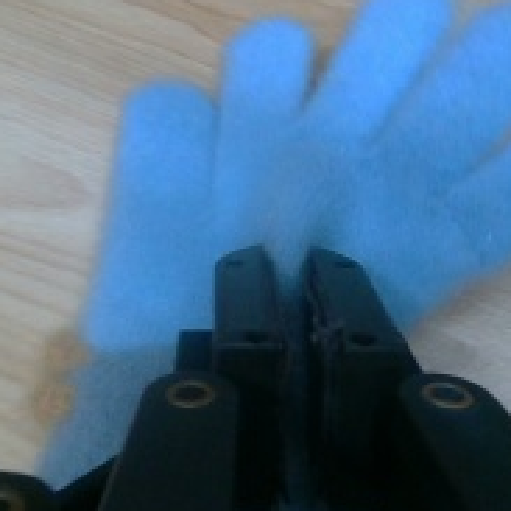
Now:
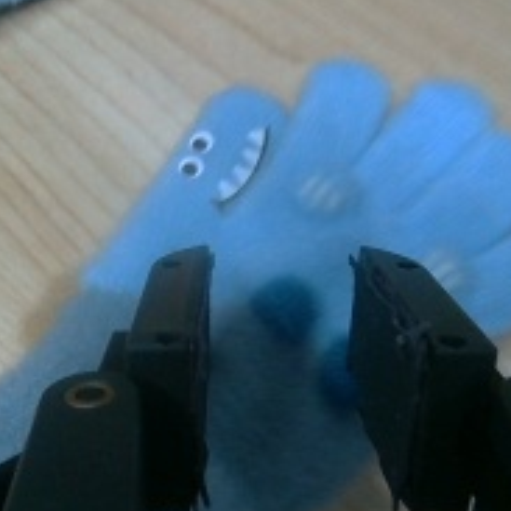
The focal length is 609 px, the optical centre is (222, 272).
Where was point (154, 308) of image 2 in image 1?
on the gripper
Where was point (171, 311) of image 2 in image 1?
on the gripper
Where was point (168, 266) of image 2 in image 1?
on the gripper
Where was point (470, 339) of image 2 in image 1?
on the gripper
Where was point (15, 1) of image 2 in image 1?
out of view
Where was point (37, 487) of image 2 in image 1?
on the gripper
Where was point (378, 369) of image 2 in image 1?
on the gripper
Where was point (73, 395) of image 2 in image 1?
on the gripper
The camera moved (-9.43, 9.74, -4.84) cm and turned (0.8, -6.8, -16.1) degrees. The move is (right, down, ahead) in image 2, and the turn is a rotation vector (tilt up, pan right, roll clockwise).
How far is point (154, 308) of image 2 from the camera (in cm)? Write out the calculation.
Match in image 1: it moves with the camera, so can't triangulate
Depth by eye ≈ 8.3 cm
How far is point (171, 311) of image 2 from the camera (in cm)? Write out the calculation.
Match in image 1: it moves with the camera, so can't triangulate
Depth by eye ≈ 8.2 cm
